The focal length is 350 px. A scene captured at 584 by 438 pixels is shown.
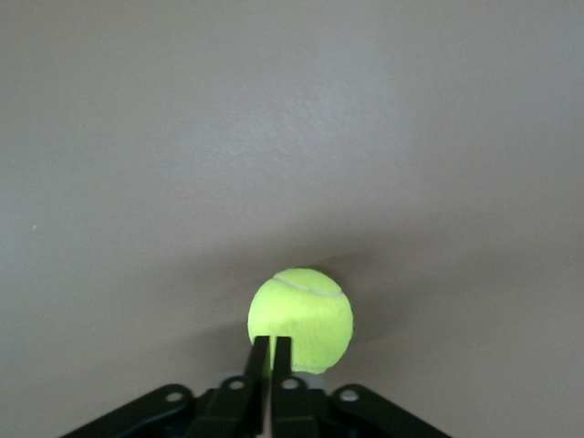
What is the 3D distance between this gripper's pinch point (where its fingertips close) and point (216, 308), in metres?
0.093

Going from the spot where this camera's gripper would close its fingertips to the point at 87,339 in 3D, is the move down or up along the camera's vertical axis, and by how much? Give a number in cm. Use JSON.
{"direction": "down", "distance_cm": 2.0}

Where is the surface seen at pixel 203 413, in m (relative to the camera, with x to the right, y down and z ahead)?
(-0.025, 0.053, 0.097)

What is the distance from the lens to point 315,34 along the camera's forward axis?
23.0cm

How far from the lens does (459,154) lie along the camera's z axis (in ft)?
0.774

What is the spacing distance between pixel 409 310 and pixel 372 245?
5.3 cm

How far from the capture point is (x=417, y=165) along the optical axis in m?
0.237

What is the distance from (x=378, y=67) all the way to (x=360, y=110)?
3.0 cm

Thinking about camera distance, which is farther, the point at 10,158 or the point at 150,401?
the point at 10,158

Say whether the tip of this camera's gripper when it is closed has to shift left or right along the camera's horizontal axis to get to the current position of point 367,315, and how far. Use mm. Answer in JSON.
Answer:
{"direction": "right", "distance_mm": 61}

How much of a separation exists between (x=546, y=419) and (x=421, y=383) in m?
0.094

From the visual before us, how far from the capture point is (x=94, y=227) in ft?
0.791

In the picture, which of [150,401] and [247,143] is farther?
[247,143]

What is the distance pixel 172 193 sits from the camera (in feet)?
0.784

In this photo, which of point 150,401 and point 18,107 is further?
point 18,107

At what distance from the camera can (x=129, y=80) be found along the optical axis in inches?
9.16

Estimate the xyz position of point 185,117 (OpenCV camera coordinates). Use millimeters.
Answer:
(-73, -70, 235)

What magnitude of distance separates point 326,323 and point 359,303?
0.055 meters

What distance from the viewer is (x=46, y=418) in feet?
0.829

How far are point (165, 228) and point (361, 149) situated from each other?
143 millimetres

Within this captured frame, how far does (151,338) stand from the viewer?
24.8 centimetres

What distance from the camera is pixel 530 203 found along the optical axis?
23.9 cm

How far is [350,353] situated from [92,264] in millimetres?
190

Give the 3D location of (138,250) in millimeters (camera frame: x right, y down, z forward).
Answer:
(-108, 19, 242)

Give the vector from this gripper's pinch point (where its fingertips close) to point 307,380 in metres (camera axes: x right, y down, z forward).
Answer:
(0.018, 0.029, 0.040)
